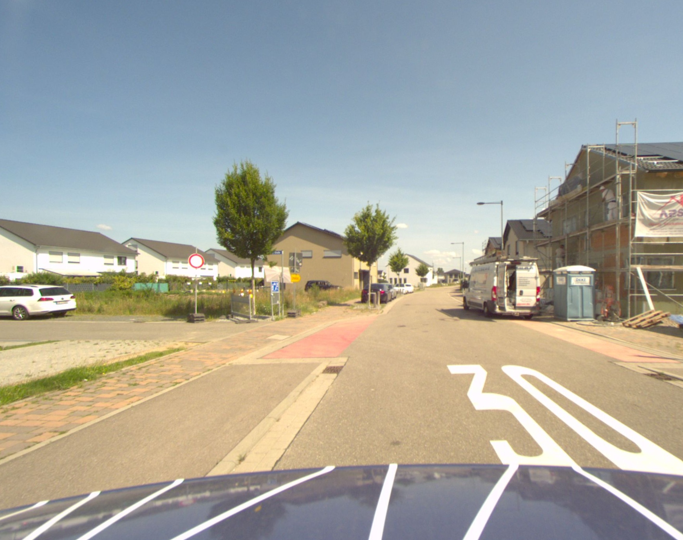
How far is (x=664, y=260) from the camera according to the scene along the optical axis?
12668mm

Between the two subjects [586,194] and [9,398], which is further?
[586,194]

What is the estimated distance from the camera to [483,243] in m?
50.5

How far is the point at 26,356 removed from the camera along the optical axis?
9270mm

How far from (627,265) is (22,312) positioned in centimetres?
2594

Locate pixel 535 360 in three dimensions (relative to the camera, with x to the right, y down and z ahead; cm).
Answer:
(425, 196, 713)

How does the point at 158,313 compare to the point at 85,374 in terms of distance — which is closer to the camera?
the point at 85,374

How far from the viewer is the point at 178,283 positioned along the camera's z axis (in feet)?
164

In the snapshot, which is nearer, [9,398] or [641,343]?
[9,398]

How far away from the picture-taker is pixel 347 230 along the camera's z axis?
22.2 metres

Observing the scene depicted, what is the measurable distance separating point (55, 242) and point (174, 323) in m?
44.3

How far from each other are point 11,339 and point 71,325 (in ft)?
13.5

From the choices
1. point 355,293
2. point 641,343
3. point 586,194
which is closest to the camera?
point 641,343

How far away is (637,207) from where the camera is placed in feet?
42.2

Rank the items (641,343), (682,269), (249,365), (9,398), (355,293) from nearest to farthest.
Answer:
(9,398), (249,365), (641,343), (682,269), (355,293)

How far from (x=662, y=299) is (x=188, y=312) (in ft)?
66.9

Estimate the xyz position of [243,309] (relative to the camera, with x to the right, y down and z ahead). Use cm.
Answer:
(-439, 188, 1745)

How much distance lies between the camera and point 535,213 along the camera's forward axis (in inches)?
905

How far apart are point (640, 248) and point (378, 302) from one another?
1400 cm

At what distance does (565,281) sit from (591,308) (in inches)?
55.9

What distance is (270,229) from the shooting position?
1473cm

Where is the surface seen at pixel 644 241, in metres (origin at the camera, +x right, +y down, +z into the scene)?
(12.40, -1.18, 12.92)

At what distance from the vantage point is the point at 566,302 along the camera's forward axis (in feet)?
42.4
